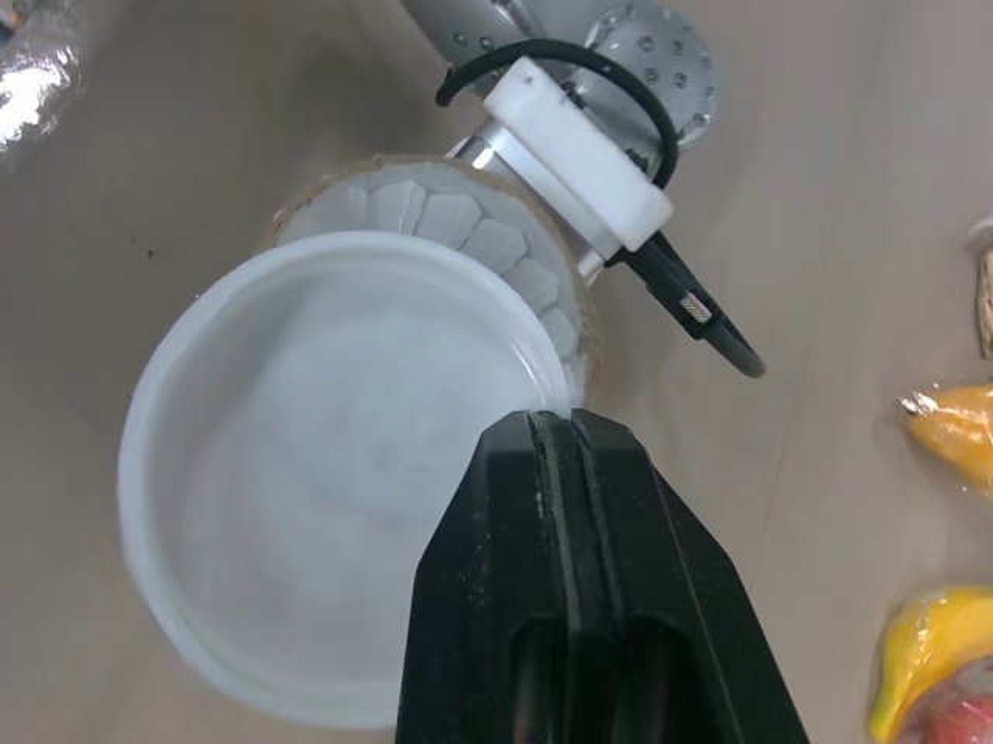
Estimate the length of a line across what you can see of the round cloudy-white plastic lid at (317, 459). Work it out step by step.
Real span ~ 7.0 cm
Edge pixels: (199, 670), (437, 245)
Span in the image = sqrt((437 - 199)**2 + (670 - 245)**2) = 487 px
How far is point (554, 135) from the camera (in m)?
0.161
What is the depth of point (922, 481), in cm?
34.6
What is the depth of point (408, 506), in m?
0.110
